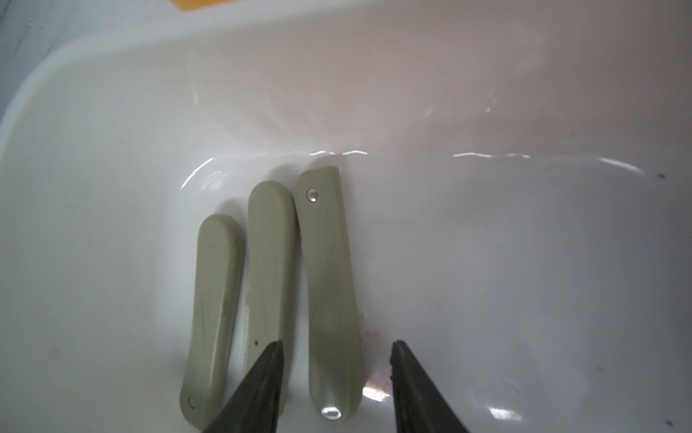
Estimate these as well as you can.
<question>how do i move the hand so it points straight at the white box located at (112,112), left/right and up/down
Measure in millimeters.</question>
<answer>78 mm to the left, 81 mm up</answer>
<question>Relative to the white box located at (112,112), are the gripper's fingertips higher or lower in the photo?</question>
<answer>lower</answer>
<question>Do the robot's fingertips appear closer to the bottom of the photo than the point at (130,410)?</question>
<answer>no</answer>
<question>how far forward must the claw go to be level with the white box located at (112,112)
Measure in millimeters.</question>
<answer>26 mm</answer>
